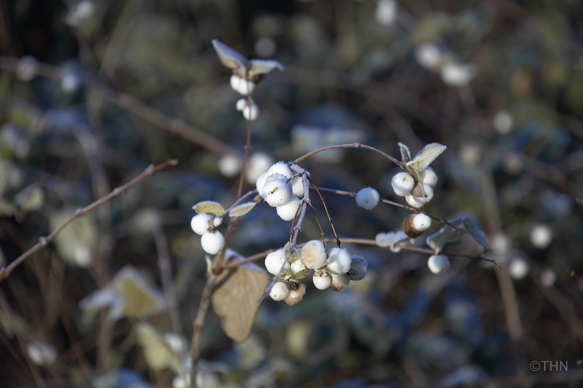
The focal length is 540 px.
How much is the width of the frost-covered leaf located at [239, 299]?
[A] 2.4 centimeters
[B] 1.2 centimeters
A
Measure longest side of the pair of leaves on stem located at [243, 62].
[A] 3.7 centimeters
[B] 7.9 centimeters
A
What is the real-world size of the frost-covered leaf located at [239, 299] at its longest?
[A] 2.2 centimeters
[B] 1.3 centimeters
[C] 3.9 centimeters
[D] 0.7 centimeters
C
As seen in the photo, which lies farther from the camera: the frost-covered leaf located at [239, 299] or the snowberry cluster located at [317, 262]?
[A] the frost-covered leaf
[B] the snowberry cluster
A
